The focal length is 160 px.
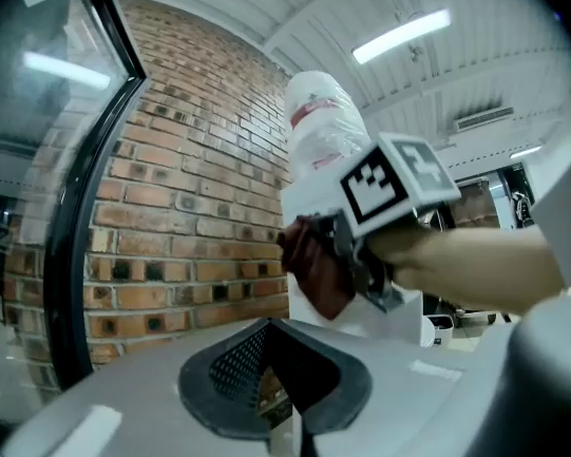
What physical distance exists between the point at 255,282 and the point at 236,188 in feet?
1.040

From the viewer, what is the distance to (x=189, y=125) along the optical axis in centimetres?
41.9

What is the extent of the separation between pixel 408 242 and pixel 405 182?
5.2cm

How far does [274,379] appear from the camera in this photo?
1.398 ft

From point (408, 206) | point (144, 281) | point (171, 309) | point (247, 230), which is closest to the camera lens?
point (408, 206)

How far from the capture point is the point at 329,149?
0.373m

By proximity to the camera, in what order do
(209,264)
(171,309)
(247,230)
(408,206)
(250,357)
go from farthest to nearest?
1. (247,230)
2. (209,264)
3. (171,309)
4. (408,206)
5. (250,357)

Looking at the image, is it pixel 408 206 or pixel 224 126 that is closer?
pixel 408 206

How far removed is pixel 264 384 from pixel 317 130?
804mm

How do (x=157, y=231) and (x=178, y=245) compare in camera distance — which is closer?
(x=157, y=231)

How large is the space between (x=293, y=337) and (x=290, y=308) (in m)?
0.307

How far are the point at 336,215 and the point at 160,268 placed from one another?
37.3 cm

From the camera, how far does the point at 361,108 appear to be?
2.222 metres

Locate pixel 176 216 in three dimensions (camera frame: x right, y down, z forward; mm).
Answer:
(-272, -33, 347)

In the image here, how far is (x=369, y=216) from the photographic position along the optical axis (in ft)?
0.407

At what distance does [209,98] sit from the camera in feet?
1.646

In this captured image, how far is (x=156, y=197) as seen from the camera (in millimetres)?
316

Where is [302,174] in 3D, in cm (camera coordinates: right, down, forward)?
(4.9, -15.2, 44.3)

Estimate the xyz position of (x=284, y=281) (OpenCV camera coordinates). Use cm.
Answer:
(-0.2, 19.8, 57.7)

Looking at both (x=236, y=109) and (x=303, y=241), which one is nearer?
(x=303, y=241)

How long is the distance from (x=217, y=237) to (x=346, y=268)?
0.345 metres

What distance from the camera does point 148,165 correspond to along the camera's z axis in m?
0.310

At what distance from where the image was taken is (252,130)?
2.116 ft
